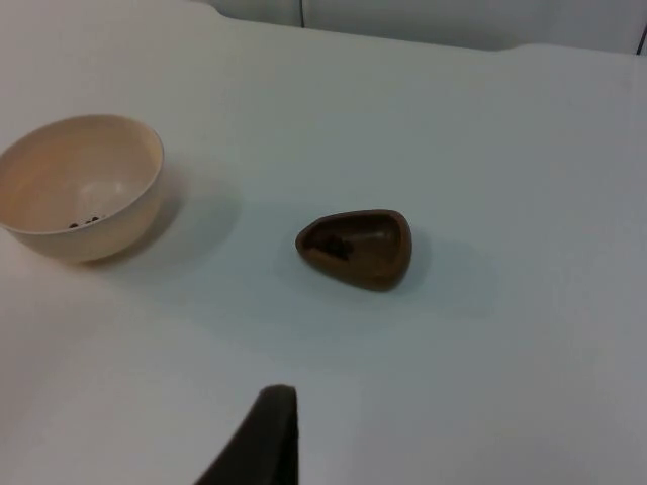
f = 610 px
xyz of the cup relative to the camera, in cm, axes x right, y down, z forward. 4.7, -1.0, 50.8
